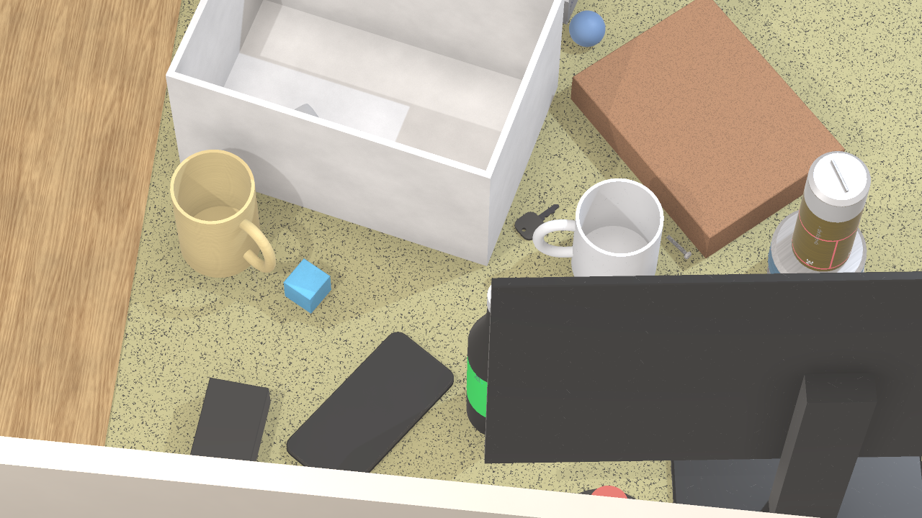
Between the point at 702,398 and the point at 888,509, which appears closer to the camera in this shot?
the point at 702,398

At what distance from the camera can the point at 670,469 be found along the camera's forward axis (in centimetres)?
250.4

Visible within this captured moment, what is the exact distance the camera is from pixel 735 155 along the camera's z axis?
2.596m

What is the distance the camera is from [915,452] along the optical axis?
2.394 metres

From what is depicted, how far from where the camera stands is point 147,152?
345.1 centimetres

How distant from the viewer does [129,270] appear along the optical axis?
11.090ft

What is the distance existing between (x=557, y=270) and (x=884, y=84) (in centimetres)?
36.7

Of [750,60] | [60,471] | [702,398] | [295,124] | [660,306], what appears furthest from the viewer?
[750,60]

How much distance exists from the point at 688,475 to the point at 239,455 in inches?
15.43

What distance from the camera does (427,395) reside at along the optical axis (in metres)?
2.525

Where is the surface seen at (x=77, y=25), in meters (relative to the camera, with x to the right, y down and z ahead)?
(-0.475, -0.290, 3.530)

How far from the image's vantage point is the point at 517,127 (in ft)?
8.207

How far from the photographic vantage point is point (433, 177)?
2473 millimetres

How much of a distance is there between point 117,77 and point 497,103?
3.130 ft

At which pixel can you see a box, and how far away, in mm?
(704, 124), 2610 mm

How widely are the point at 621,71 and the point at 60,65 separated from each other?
1.083m

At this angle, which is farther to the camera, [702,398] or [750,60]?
[750,60]

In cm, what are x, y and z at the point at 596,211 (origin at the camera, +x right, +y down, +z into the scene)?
(12.3, -4.3, 257.1)
